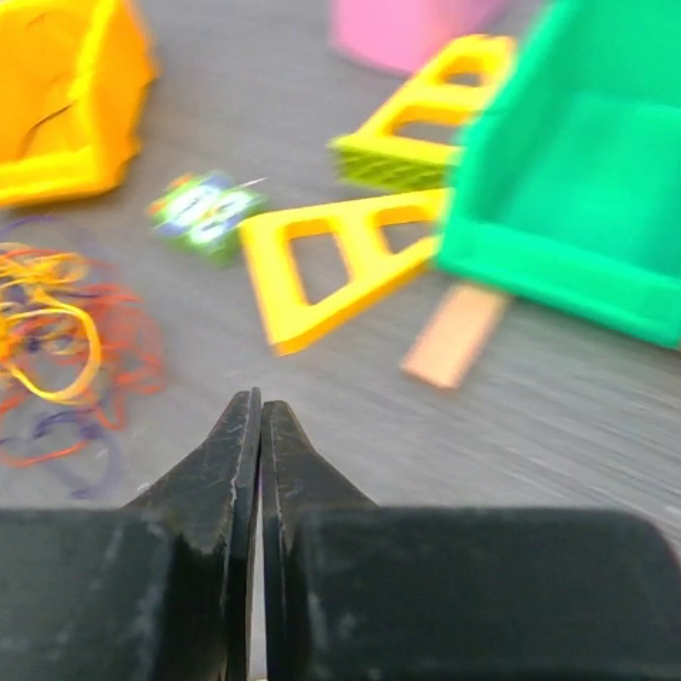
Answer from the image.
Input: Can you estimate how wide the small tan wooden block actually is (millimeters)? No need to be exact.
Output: 29
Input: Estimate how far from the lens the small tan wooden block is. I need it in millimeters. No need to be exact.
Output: 308
